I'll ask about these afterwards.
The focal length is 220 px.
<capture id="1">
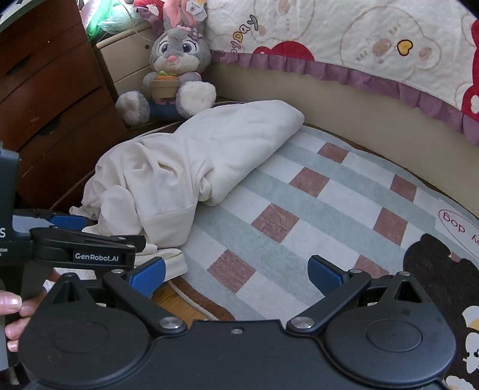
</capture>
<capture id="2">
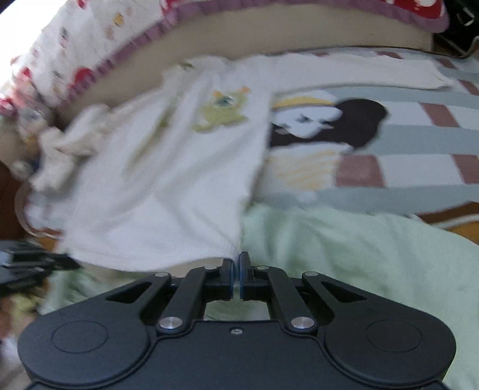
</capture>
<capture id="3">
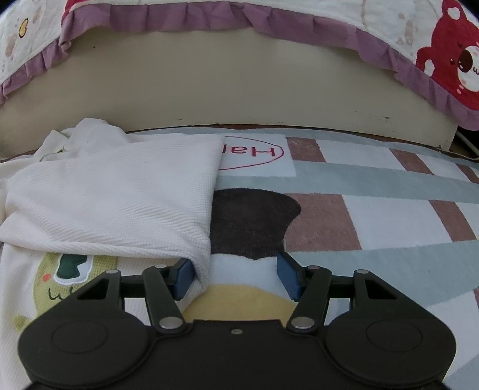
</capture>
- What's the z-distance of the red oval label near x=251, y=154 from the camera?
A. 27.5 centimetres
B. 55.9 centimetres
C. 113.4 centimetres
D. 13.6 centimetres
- A.
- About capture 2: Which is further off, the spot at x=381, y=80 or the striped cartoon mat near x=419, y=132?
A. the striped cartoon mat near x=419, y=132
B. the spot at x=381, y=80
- B.
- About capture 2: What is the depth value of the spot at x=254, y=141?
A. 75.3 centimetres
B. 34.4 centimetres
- B.
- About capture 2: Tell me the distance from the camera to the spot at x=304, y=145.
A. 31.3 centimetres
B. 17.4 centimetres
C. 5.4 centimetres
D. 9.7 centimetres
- A.
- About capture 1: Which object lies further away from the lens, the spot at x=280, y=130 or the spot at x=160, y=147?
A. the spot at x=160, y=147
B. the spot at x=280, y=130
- B.
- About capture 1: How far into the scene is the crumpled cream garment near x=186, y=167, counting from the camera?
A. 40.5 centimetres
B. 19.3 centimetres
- A.
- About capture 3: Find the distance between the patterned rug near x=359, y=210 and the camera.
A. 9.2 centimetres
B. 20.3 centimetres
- B.
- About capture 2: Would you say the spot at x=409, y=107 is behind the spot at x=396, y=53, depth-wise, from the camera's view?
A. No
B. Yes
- A.
